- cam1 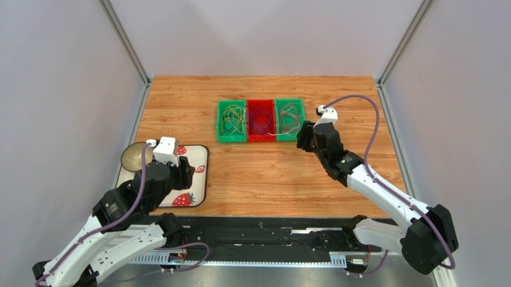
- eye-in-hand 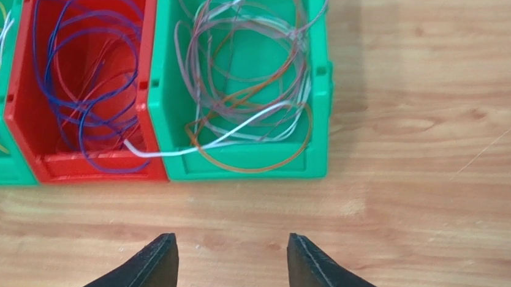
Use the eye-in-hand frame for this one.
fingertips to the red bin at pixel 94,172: 20.9 centimetres
